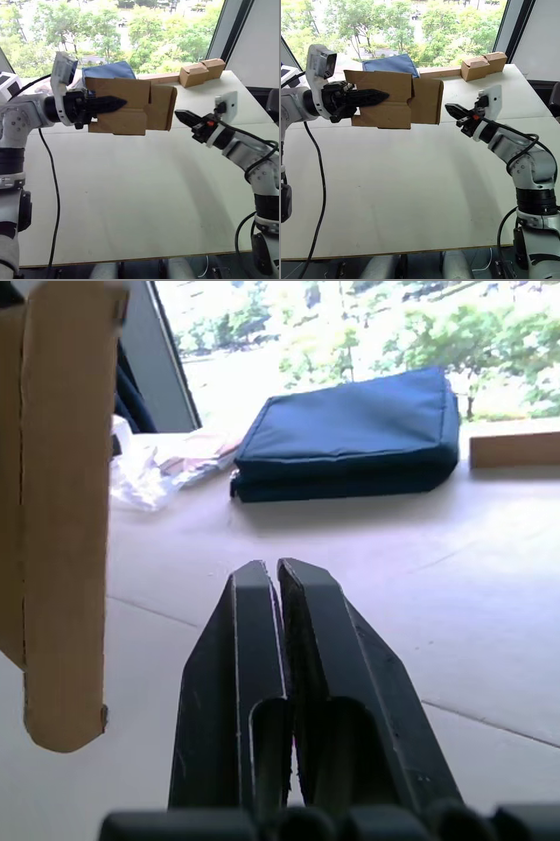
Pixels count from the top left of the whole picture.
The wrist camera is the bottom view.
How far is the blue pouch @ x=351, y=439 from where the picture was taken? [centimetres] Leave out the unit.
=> 44.8
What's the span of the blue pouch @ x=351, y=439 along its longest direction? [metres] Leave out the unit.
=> 0.210
